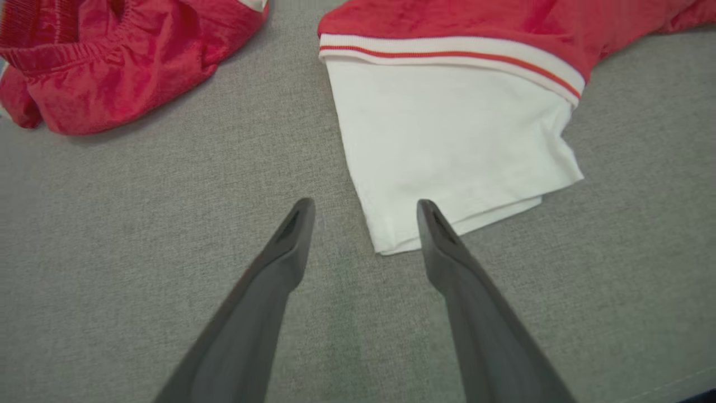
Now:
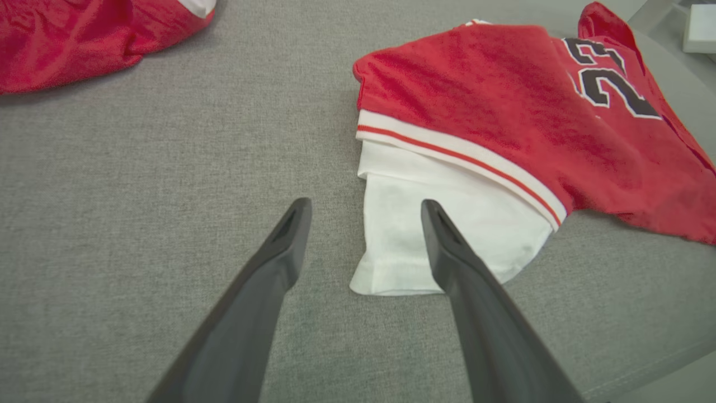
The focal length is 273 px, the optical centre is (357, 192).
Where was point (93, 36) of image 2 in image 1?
[172, 55]
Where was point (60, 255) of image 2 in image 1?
[192, 256]
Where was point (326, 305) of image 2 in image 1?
hidden
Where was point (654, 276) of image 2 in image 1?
out of view
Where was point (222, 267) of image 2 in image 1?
[335, 247]
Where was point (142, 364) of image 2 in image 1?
[282, 345]
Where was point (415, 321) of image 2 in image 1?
[550, 279]
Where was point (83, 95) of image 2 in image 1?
[177, 112]
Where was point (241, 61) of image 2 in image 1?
[304, 46]
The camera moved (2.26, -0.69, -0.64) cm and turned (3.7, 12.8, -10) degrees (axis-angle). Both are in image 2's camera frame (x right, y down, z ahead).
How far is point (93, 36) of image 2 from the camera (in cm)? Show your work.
Same point in image 1: (172, 55)
Lens distortion: too large to triangulate
Depth ≈ 16.4 cm
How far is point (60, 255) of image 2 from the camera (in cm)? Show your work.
Same point in image 1: (192, 256)
Lens distortion: too large to triangulate
Depth ≈ 13.0 cm
